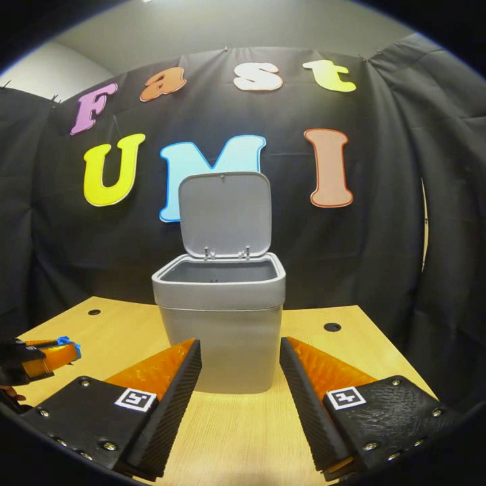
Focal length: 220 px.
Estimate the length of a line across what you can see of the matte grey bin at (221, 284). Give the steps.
Real size: about 18.7 cm
Edge pixels: (152, 282), (285, 282)
Apparent size = 285 - 152 = 133 px
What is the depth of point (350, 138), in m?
0.56
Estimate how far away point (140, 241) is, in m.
0.69
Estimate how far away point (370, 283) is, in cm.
66.9
